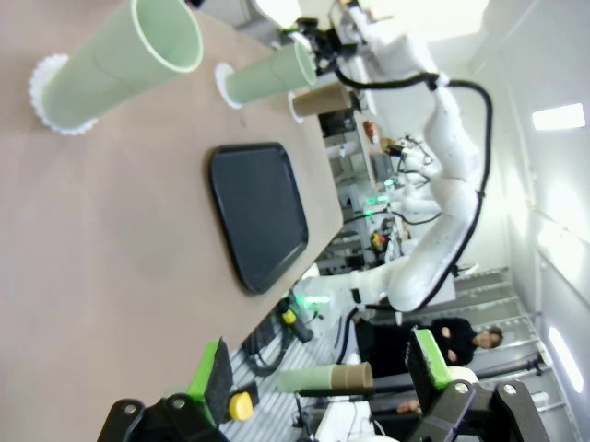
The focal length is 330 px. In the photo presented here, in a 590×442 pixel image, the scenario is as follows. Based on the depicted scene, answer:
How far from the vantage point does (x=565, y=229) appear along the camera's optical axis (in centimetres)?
269.6

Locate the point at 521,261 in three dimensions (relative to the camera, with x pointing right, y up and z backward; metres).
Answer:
(3.119, -0.493, -3.875)

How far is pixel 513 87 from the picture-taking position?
321.8 centimetres

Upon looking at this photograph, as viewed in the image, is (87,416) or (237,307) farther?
(237,307)

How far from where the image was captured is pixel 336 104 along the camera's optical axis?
0.895 m

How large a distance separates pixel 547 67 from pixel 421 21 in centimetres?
164.2

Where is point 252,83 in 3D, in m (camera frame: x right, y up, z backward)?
(-0.079, 0.267, -0.589)

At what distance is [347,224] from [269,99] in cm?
185.7

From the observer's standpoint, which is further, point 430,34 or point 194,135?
point 430,34

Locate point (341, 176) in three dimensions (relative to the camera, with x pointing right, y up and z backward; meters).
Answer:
(0.414, 0.438, -2.919)

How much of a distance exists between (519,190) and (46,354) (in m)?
4.751

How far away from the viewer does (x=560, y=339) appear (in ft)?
9.191

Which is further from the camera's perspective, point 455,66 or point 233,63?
point 455,66

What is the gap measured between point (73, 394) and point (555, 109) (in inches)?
151.25

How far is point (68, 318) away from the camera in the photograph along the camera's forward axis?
0.258 m

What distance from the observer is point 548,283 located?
10.410ft

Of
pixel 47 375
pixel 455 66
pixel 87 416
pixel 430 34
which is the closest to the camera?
pixel 47 375

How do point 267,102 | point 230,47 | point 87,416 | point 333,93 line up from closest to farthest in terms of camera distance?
point 87,416
point 230,47
point 267,102
point 333,93

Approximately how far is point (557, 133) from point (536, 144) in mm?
465

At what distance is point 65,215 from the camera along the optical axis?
0.276 meters

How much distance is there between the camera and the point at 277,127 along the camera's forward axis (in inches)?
31.60

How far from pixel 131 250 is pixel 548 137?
3.884 metres

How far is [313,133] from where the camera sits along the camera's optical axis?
42.42 inches
